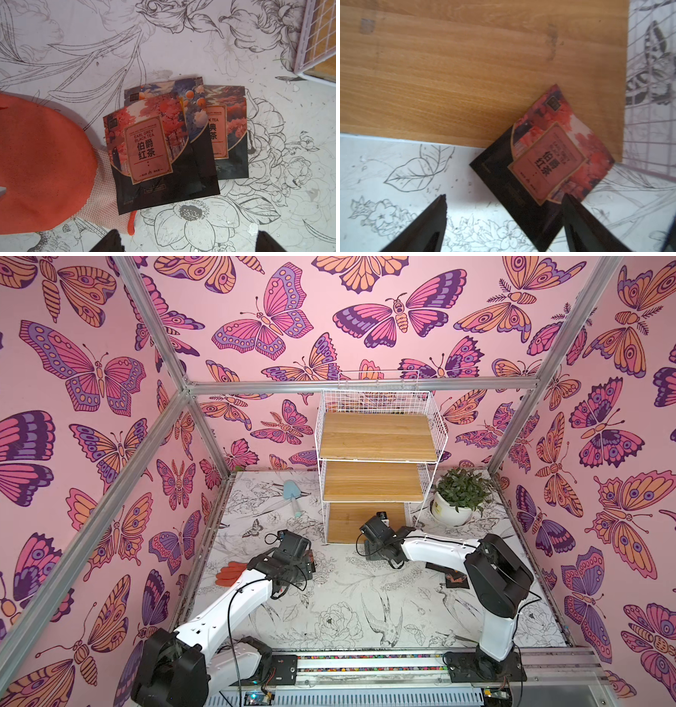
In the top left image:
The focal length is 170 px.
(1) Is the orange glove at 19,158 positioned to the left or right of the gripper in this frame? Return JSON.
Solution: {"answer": "left"}
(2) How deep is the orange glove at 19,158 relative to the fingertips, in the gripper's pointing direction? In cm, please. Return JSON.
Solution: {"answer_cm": 6.9}
